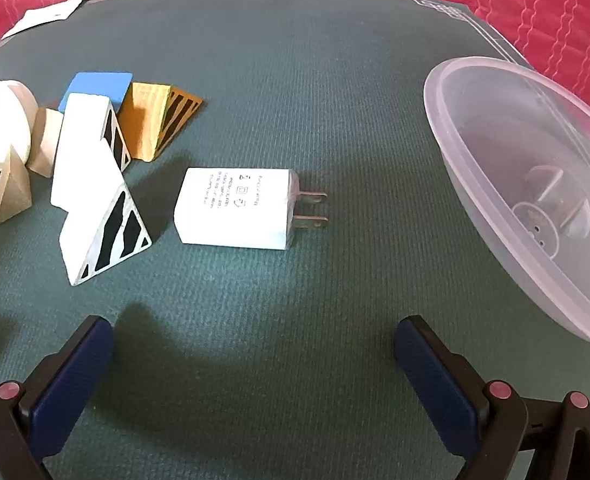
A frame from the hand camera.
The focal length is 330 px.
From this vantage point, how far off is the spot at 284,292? 12.5 cm
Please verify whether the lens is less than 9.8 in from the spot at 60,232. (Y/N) Y
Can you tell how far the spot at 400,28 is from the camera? 29.0 cm
